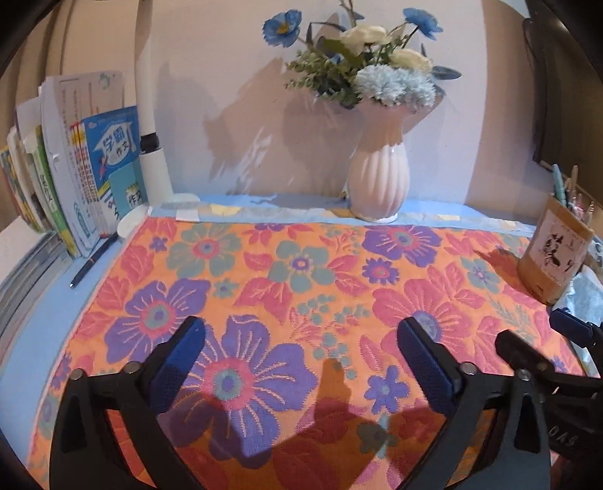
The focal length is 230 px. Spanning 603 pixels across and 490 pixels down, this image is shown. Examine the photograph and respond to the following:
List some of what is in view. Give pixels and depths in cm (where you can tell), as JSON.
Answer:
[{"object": "white ribbed vase", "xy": [378, 185], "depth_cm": 27.8}, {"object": "pen", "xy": [92, 259]}, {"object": "orange floral towel", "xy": [301, 271], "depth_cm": 22.8}]

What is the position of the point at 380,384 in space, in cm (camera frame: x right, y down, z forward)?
(5.6, 9.2, 13.4)

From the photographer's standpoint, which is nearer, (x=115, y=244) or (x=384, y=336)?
(x=384, y=336)

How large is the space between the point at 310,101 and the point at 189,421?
1.381 feet

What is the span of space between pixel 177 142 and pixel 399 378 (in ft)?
1.544

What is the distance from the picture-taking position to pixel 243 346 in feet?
0.525

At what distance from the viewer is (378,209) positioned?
0.301 metres

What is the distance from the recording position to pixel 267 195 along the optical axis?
0.414m

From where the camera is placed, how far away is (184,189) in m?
0.409

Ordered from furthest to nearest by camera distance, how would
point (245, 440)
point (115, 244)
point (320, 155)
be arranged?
point (320, 155) > point (115, 244) > point (245, 440)

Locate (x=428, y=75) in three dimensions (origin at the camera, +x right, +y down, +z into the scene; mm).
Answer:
(163, -223, 194)

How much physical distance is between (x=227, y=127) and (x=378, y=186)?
26.9 centimetres

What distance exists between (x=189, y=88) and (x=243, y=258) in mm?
323

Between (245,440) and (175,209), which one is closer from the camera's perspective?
(245,440)

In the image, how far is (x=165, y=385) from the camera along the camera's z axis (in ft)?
0.214

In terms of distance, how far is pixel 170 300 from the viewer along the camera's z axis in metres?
0.191

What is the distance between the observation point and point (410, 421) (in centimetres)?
10.8

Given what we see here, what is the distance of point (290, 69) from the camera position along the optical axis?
0.878ft
